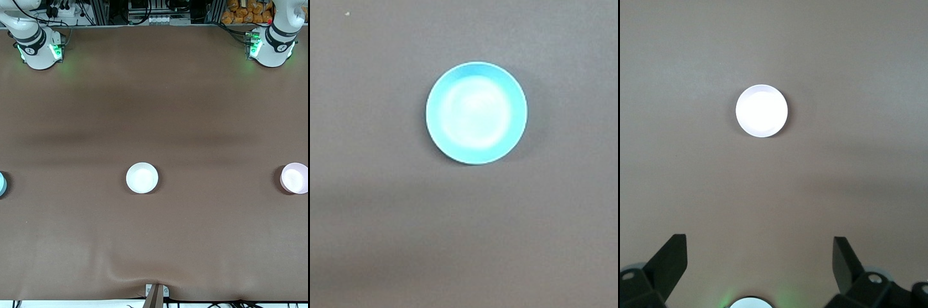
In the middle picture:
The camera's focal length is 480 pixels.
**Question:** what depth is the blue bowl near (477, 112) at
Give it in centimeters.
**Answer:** 60.6

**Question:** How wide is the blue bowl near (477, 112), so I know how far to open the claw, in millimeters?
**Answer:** 125

